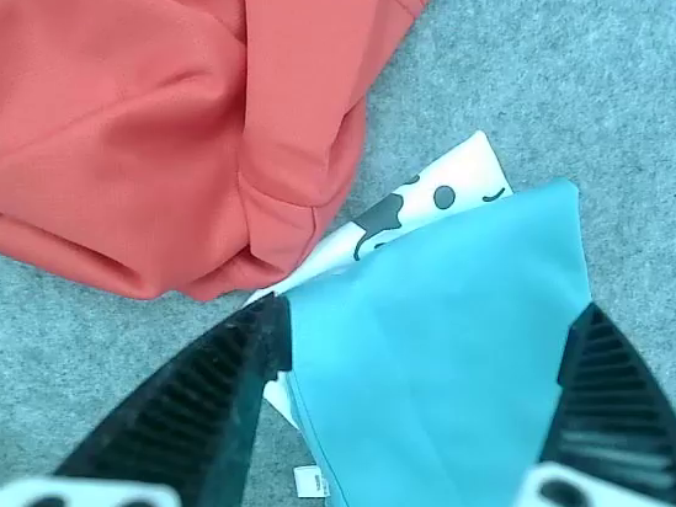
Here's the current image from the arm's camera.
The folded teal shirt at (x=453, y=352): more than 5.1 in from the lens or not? yes
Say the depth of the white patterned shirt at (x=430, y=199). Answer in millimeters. It's about 233 mm away.
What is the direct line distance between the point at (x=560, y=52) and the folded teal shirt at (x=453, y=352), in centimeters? About 13.6 cm.
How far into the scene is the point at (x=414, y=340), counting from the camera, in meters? Depth: 0.233 m.
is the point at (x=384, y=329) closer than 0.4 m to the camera yes
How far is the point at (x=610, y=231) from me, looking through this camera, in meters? About 0.278 m.
